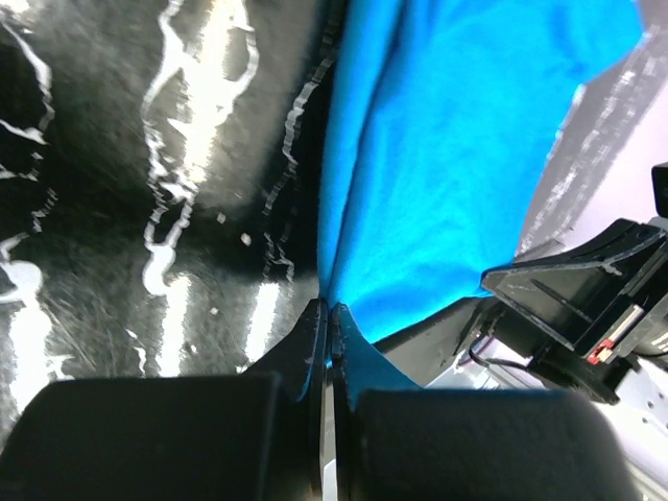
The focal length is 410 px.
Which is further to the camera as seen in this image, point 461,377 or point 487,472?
point 461,377

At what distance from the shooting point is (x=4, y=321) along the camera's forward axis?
9.6 centimetres

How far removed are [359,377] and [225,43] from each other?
8.4cm

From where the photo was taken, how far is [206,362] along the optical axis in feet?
0.530

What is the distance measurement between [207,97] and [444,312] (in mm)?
324

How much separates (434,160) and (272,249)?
0.086 metres

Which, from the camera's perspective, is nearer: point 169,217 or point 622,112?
point 169,217

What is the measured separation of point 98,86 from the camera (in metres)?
0.084

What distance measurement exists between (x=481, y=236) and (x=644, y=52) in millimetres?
307

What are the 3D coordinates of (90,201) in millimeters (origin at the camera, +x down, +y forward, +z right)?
(-12, 96, -58)

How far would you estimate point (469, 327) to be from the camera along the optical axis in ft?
1.537

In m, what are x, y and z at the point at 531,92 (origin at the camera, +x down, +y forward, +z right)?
(-0.089, 0.220, 0.107)

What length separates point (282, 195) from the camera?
0.466 feet

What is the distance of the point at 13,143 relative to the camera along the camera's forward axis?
0.079 meters

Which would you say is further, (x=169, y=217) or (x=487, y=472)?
(x=169, y=217)

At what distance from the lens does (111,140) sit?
3.60 inches

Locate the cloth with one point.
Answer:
(438,158)

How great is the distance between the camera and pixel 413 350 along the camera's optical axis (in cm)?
36.3
